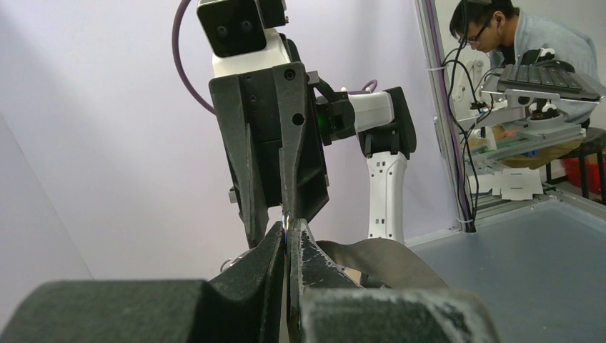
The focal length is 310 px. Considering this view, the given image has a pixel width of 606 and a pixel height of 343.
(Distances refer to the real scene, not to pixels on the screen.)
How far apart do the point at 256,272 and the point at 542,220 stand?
879 mm

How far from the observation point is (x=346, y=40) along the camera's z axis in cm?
70.0

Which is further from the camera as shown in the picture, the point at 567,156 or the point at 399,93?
the point at 567,156

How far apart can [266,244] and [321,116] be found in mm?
250

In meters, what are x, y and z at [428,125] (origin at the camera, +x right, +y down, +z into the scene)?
(0.295, -0.119, 0.749)

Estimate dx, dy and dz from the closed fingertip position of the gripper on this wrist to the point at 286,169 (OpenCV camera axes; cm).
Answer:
(-0.4, -2.7, 2.7)

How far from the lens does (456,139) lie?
72.3cm

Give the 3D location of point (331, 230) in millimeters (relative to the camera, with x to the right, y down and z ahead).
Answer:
(63, 151, 826)

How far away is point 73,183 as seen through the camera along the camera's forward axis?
2.617 feet

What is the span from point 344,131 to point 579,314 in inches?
19.29

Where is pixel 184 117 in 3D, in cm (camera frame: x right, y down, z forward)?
(-30.1, -13.8, 74.9)

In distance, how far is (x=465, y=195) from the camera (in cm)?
76.2

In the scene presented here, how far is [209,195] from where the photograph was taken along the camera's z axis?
80.3 cm

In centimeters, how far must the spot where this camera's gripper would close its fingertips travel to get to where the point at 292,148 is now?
5.4

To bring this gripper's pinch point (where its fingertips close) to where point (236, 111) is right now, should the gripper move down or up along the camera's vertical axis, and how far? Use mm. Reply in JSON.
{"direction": "up", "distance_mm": 65}

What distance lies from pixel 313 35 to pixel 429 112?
0.330m

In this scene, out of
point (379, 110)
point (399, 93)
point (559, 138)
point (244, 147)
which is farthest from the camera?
point (559, 138)

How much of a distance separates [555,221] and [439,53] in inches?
18.99

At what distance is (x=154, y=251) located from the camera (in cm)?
84.8

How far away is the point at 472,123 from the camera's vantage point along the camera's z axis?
2.457 ft

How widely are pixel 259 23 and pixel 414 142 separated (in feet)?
1.372

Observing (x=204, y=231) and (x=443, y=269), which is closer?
(x=443, y=269)

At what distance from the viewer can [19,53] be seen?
71.3 cm

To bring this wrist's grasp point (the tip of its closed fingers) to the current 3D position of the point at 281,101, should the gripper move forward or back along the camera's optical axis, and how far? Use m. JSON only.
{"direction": "forward", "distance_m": 0.051}

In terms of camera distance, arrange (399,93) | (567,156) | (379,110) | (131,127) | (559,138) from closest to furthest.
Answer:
(379,110)
(399,93)
(131,127)
(559,138)
(567,156)

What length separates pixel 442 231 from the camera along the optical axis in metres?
0.815

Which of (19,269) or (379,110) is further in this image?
(19,269)
